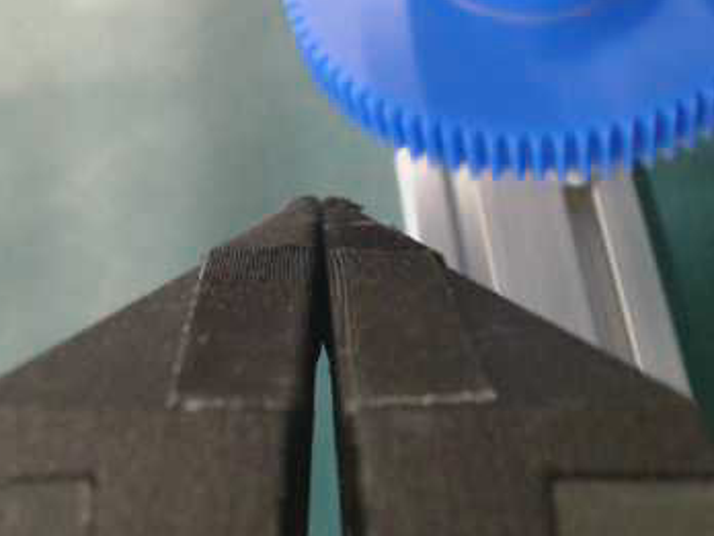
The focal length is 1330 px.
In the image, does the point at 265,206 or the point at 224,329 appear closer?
the point at 224,329

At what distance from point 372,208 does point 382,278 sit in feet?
0.842

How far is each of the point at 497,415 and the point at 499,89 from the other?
157 mm

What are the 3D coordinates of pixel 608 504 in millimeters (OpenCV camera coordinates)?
(15, 14, 82)

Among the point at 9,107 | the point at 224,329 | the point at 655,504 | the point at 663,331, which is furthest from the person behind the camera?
the point at 9,107

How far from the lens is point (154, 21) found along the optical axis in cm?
42.4

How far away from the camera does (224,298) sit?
0.118 meters

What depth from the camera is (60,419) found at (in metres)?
0.093

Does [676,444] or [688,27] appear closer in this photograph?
[676,444]

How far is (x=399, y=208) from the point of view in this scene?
1.240 feet

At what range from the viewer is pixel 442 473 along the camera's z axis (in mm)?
87

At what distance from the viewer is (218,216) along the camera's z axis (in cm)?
38.4

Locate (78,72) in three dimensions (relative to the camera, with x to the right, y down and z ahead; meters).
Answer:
(-0.088, -0.061, 0.416)

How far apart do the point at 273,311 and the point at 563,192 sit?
254 mm

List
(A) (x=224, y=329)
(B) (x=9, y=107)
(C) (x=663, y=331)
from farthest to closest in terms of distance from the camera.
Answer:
(B) (x=9, y=107) > (C) (x=663, y=331) > (A) (x=224, y=329)

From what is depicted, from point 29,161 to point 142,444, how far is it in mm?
325

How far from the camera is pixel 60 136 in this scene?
1.324 ft

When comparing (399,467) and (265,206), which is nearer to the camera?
(399,467)

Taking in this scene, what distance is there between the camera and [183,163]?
39.4 cm

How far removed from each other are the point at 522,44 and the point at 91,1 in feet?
0.726

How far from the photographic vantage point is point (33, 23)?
42.8 centimetres

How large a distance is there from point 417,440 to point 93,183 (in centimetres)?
31.5

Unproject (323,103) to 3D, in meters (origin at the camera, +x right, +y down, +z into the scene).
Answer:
(-0.010, -0.050, 0.401)
